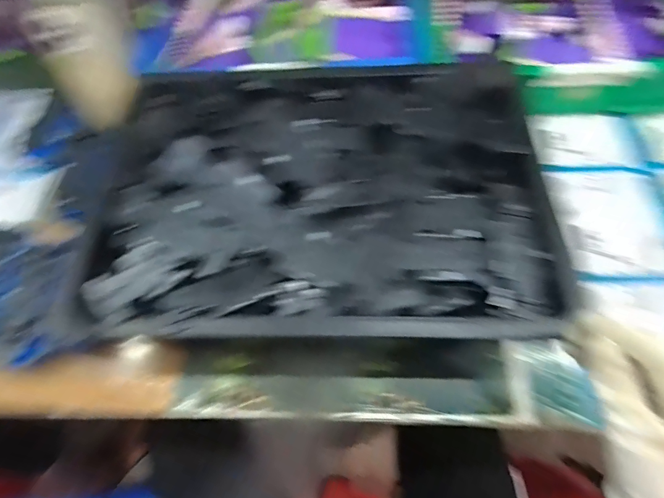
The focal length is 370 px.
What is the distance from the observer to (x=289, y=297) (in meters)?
0.319

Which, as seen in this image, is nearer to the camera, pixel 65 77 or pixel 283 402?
pixel 283 402

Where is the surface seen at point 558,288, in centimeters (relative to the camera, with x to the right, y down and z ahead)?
(19.0, 3.3, 31.1)

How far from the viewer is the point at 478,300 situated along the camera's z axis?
331 mm

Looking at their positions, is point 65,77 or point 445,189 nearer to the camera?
point 445,189

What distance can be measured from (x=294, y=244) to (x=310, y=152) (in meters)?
0.095

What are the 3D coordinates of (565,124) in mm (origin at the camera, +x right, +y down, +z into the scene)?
(305, -163, 481)

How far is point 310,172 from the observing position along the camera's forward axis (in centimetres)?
34.4

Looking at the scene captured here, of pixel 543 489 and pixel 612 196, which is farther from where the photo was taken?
pixel 543 489

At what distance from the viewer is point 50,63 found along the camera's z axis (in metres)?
0.443

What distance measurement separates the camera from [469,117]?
396 mm

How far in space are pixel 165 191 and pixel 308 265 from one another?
0.462ft

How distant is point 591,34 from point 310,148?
0.439 meters

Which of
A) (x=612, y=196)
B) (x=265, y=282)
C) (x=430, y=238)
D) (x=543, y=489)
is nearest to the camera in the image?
(x=265, y=282)

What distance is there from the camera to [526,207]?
14.08 inches

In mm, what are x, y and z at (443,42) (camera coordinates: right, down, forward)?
(147, -271, 482)

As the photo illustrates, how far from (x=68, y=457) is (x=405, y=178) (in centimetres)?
110.3

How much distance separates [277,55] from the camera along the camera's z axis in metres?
0.462

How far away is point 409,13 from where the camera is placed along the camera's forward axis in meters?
0.497

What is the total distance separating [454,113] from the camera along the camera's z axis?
39.8cm

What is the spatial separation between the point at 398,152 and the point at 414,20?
24.7 cm

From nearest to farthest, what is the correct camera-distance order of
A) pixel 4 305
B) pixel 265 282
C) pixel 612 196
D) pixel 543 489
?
1. pixel 265 282
2. pixel 4 305
3. pixel 612 196
4. pixel 543 489

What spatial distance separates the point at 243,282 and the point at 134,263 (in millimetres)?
95
